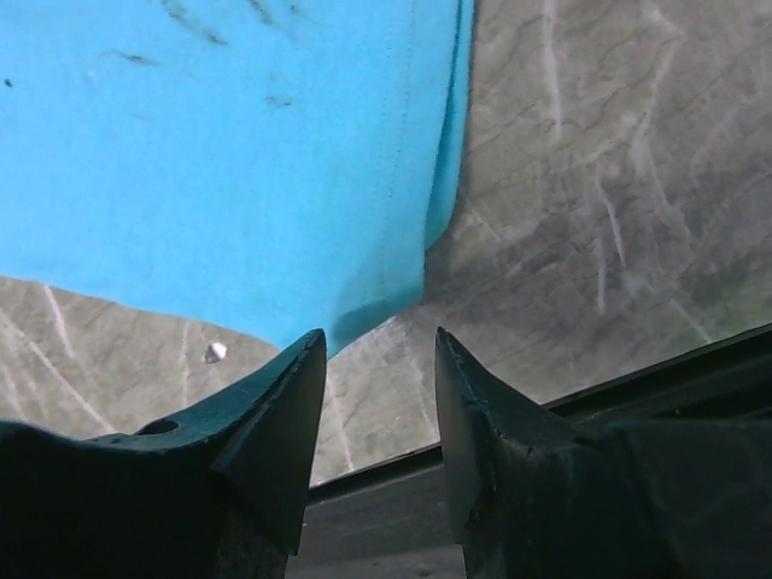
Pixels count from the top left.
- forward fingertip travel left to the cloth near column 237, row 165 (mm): 54
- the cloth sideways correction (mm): left by 50
